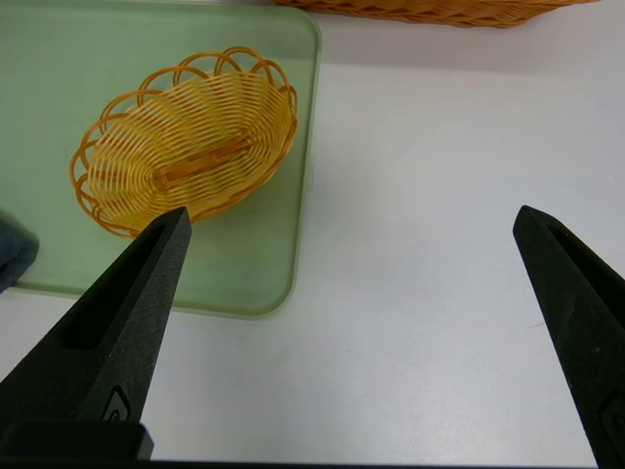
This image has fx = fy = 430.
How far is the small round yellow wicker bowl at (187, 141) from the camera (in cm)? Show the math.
Actual span ≈ 18.2 cm
Opposite edges: (80, 205), (288, 83)
Span in the image = sqrt((288 - 80)^2 + (205 - 83)^2) = 241 px
Depth = focal length * actual span / span in the image = 430 * 18.2 / 241 = 32.5 cm
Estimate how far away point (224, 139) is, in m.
0.35
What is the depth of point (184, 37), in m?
0.38
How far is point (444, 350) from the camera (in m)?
0.34
